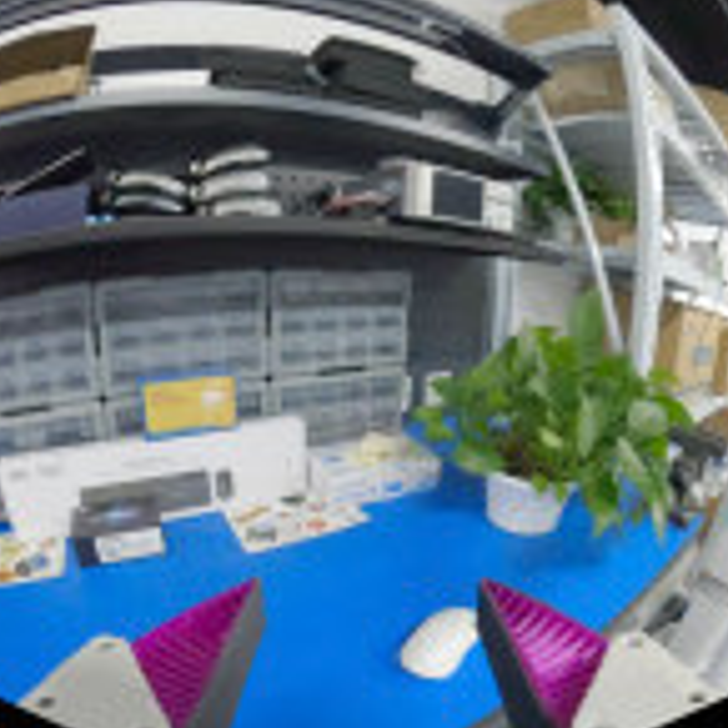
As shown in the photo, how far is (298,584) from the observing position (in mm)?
505

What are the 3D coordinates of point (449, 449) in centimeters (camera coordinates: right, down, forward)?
(19.2, 18.9, 96.3)

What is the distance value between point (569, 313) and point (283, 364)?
0.471m

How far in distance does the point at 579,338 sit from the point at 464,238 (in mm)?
266

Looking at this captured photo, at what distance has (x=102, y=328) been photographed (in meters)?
0.589

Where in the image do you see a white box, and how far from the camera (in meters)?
(143, 499), 0.587 meters

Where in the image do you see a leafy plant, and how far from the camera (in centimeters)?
(564, 399), 53.8 centimeters

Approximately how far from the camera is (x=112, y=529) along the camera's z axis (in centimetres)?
50.6

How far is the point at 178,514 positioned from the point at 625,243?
3.590ft

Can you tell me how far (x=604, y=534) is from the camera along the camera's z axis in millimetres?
604

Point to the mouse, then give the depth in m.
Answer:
(439,640), 0.376 m

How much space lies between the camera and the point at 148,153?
2.238 feet

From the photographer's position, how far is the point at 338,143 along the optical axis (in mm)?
863

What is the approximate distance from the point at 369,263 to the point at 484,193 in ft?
1.202

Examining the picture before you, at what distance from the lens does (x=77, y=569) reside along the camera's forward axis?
0.473 m

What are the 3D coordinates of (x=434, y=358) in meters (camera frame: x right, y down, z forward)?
(0.179, -0.015, 1.118)

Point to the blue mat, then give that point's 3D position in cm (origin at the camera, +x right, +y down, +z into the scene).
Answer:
[303,599], at (-7.4, 28.5, 47.8)

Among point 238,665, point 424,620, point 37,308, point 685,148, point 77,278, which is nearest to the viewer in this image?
point 238,665

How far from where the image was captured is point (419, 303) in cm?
106.0

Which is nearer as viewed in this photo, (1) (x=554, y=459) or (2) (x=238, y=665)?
(2) (x=238, y=665)

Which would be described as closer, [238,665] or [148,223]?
[238,665]
